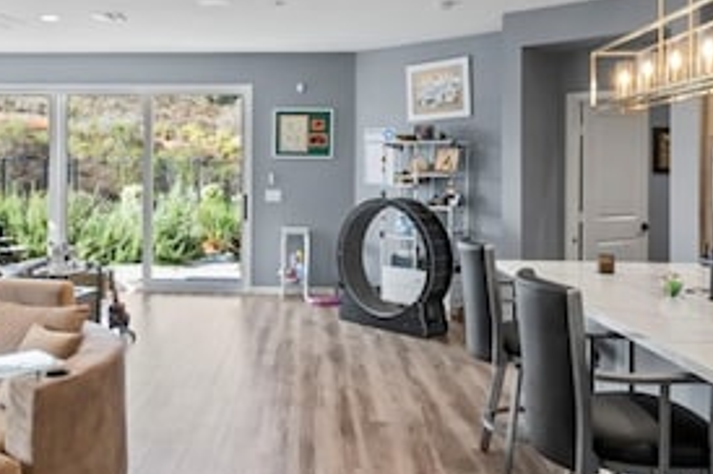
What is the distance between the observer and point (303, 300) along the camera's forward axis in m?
7.73

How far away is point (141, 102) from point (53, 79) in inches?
40.9

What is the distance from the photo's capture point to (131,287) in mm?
7998

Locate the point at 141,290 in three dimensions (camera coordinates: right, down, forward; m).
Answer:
(-2.40, 0.58, 7.98)

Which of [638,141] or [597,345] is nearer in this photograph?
[597,345]

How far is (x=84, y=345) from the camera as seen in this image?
121 inches

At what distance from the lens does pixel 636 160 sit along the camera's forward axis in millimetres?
6813

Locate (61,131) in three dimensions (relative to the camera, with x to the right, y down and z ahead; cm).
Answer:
(-331, -118, 778)

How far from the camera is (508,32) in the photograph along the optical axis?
19.8 feet

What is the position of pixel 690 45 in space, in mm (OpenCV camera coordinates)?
(1262, -750, 2977)

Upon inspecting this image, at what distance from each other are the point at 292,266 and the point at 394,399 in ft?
11.7

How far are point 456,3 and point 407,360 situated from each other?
269 centimetres

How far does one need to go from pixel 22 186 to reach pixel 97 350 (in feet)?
18.5

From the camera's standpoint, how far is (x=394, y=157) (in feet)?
24.6

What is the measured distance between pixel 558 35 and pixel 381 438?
3.43 metres

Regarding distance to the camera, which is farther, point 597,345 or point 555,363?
point 597,345

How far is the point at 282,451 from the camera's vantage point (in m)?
3.73

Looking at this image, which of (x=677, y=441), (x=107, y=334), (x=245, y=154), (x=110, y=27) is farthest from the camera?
(x=245, y=154)

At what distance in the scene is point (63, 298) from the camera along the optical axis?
3.36m

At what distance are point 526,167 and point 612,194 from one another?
3.33ft

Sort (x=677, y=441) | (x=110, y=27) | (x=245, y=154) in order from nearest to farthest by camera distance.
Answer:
(x=677, y=441)
(x=110, y=27)
(x=245, y=154)

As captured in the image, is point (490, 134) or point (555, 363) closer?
point (555, 363)

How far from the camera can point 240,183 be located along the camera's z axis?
8015 millimetres
